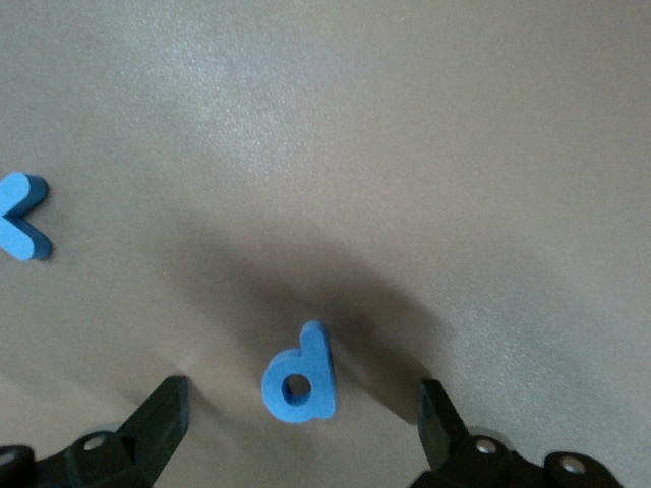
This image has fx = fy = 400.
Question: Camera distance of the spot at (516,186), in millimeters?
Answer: 139 mm

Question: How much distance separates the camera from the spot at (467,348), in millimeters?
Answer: 146 mm

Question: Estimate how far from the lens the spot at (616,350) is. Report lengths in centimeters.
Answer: 14.8 cm

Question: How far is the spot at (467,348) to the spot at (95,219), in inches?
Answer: 5.6 in

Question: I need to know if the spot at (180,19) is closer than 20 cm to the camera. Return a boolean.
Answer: True

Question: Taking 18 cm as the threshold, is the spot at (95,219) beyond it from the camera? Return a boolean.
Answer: False

